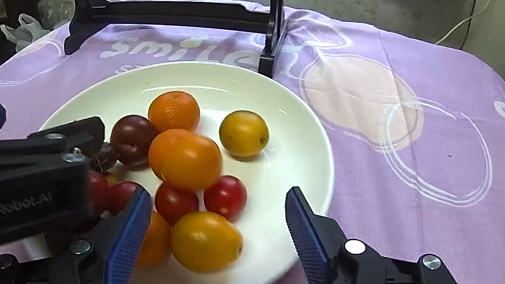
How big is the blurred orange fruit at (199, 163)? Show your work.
Physical span ≈ 3.5 cm
Endpoints: (162, 156), (220, 167)
Span in pixels = √((220 - 162)² + (167 - 156)²) = 59 px
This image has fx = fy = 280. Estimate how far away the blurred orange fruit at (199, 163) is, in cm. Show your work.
Distance = focal length × physical span / span in pixels = 280 × 3.5 / 59 = 16.6 cm
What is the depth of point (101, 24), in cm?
45.9
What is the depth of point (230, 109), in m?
0.27
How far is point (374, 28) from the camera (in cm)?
41.2
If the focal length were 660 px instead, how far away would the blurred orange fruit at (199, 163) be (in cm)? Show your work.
Distance = focal length × physical span / span in pixels = 660 × 3.5 / 59 = 39.2 cm
